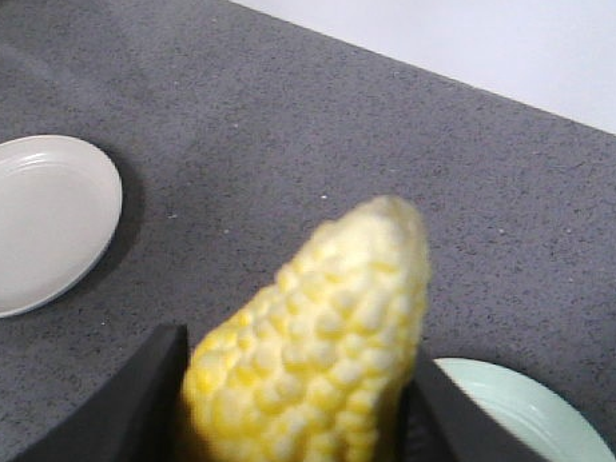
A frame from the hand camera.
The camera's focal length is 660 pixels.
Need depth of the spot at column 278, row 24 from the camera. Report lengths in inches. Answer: 28.6 in
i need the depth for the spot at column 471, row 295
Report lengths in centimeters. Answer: 51.6 cm
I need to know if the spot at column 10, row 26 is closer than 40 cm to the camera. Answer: no
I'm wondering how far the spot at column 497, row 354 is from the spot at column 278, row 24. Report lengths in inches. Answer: 17.0 in
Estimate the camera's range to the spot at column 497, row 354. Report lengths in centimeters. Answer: 48.8 cm
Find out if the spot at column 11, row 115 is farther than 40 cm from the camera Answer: yes
